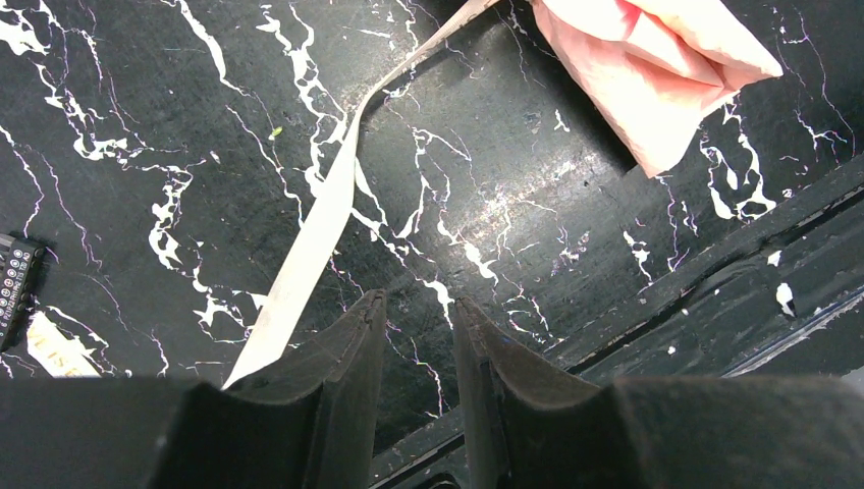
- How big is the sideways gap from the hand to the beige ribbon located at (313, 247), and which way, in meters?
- 0.070 meters to the left.
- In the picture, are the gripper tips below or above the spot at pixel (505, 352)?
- Above.
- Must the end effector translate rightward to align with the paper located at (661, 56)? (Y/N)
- Y.
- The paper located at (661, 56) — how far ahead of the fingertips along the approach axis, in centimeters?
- About 12.7 centimeters.
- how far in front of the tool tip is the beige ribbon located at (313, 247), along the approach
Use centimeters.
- About 10.2 centimeters.
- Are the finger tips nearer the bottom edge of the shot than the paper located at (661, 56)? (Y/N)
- Y.
